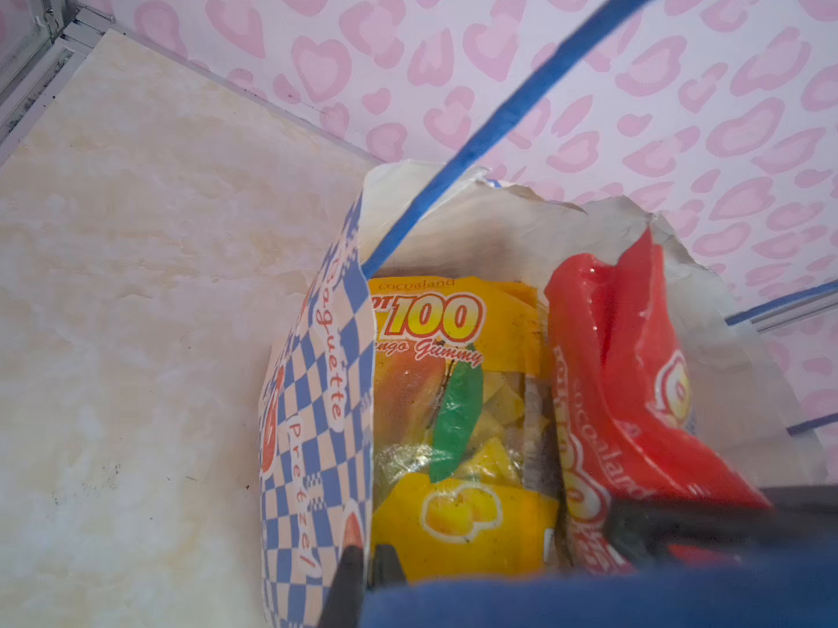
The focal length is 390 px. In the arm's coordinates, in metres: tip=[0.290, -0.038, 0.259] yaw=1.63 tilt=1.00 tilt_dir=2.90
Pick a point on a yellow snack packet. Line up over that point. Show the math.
Yellow snack packet: at (462, 418)
Spot straight below the gripper: (364, 568)
Error right in the picture ~ 0.071 m
Error up in the picture ~ 0.055 m
Picture right, in the arm's axes = (cos(yaw), sin(yaw)) = (cos(1.63), sin(1.63)) = (-0.059, 0.998)
Picture up, in the arm's axes = (-sin(yaw), cos(yaw)) = (-0.998, -0.059)
Move = error right * picture right + error up * picture up = 0.071 * (-0.059, 0.998) + 0.055 * (-0.998, -0.059) = (-0.059, 0.068) m
New position = tip + move = (0.290, -0.038) + (-0.059, 0.068) = (0.231, 0.030) m
Length of the move = sqrt((-0.059)**2 + 0.068**2) = 0.090 m
Lined up before the move (within 0.02 m)? 0.090 >= 0.02, so no
